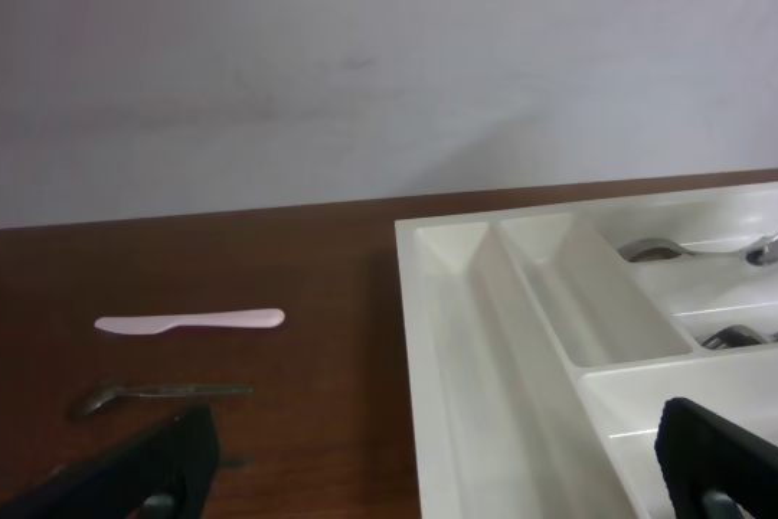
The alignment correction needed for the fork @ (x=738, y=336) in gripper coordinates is 22.0 cm right and 12.9 cm down.
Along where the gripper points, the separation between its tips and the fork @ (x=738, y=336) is 21.3 cm.
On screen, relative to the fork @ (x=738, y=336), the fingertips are lower.
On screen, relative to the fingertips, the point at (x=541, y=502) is lower.
